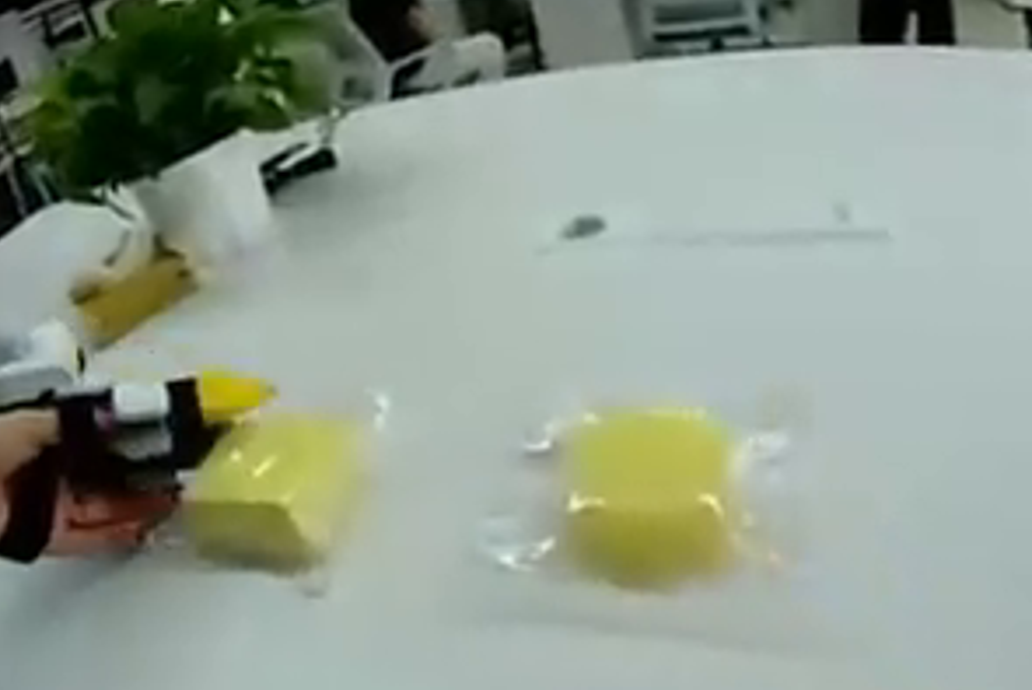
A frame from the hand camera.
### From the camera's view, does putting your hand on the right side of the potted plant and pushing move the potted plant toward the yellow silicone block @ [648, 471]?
no

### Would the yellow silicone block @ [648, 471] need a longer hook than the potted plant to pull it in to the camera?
no

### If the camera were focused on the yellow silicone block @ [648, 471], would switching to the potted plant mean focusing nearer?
no

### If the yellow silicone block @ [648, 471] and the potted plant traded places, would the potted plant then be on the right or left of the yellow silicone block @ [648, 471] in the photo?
right

